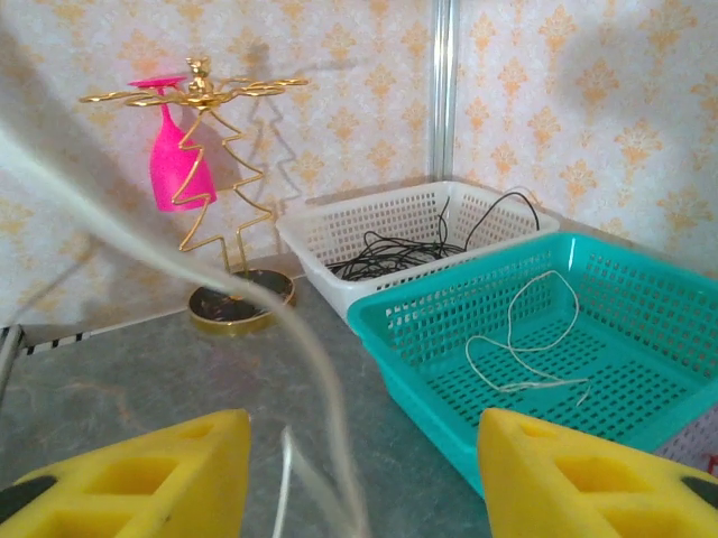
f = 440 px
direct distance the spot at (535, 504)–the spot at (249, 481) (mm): 381
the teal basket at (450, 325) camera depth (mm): 505
